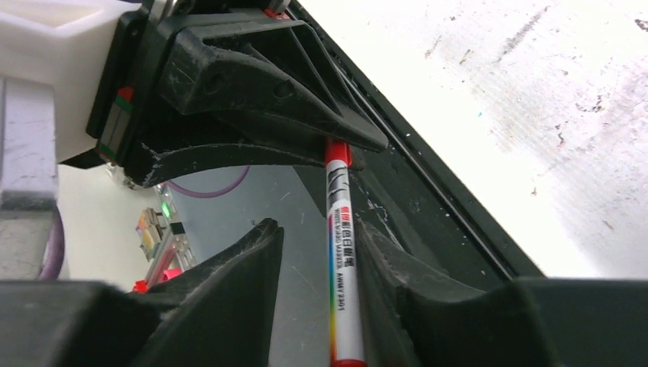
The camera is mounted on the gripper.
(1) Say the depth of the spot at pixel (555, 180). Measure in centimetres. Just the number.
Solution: 24.7
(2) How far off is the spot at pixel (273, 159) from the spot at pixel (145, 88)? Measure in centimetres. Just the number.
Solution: 7.0
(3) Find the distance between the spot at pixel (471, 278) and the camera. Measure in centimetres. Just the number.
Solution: 29.5
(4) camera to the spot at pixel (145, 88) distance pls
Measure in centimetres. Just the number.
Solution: 10.2
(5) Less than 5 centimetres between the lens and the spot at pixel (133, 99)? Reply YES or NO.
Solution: NO
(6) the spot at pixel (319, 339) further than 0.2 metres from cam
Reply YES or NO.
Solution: YES
